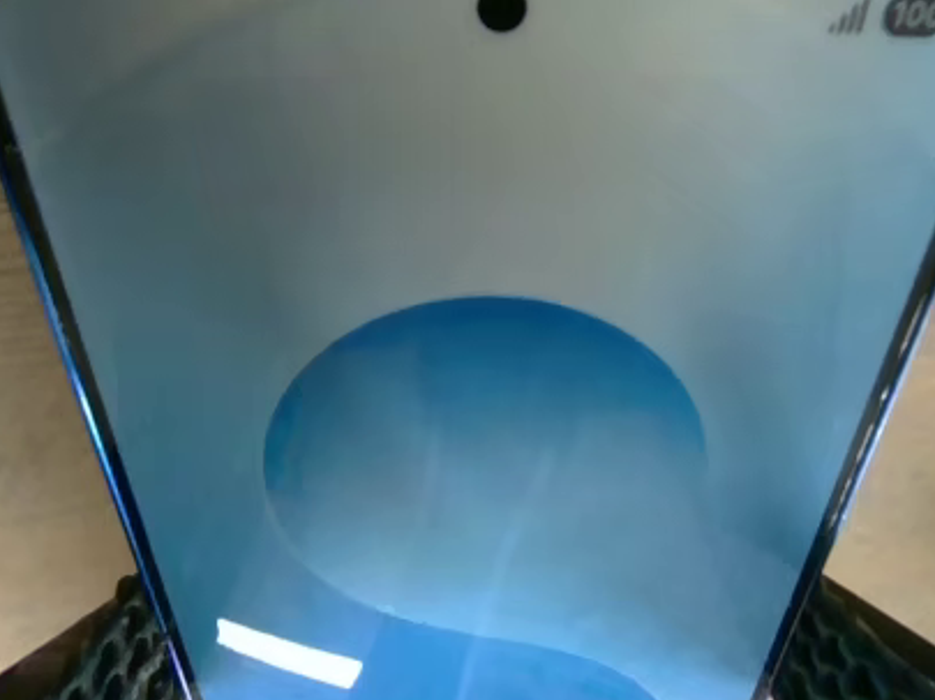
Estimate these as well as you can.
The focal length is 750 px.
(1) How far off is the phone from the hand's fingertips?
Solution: about 57 millimeters
